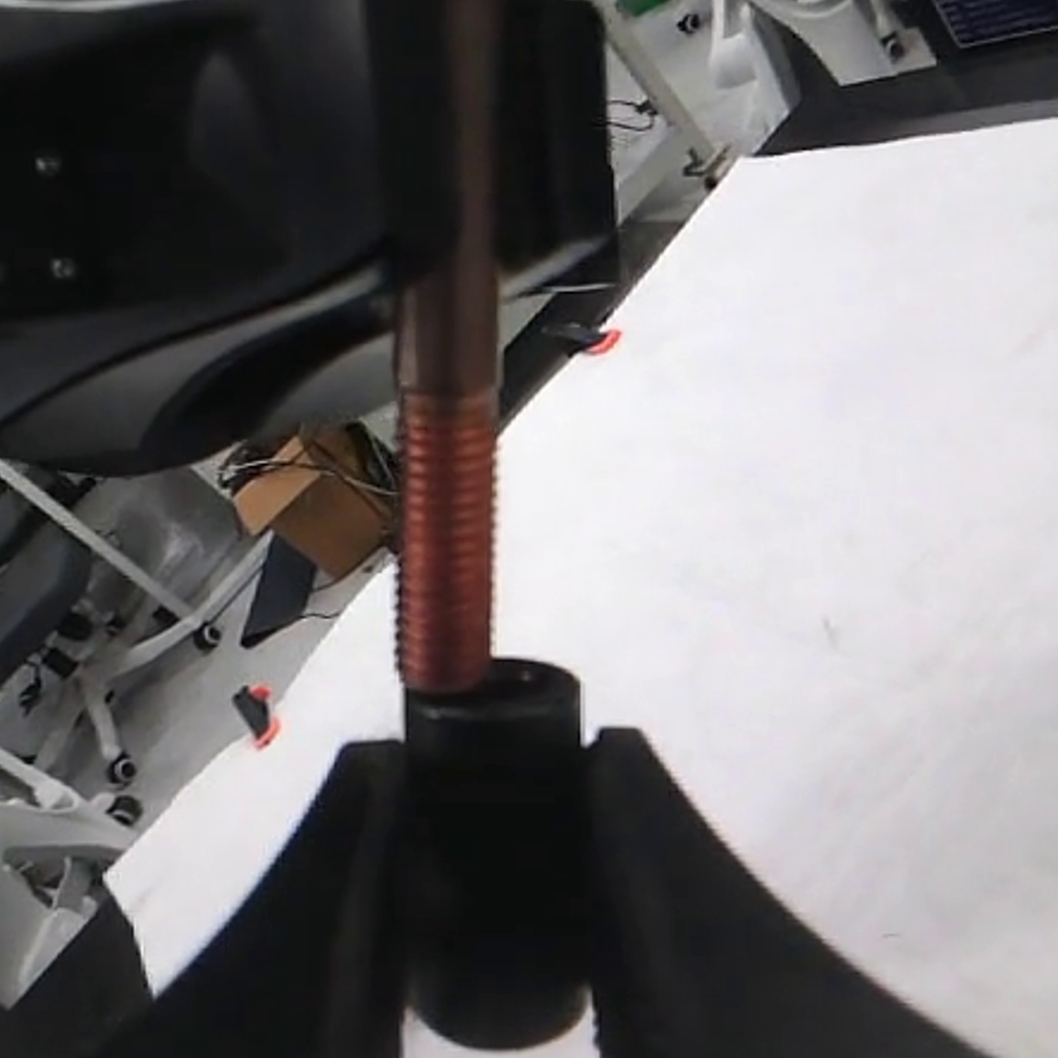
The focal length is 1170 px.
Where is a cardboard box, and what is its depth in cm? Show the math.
Pixel: (316, 500)
Endpoints: (276, 456), (366, 558)
Size in pixels = sqrt((366 - 276)^2 + (558 - 456)^2) = 136 px
Physical size: about 28.1 cm
Distance = focal length * physical size / size in pixels = 1170 * 28.1 / 136 = 241.7 cm
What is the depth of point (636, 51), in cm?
238.3
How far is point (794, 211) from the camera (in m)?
0.662
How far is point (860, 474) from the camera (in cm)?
47.5
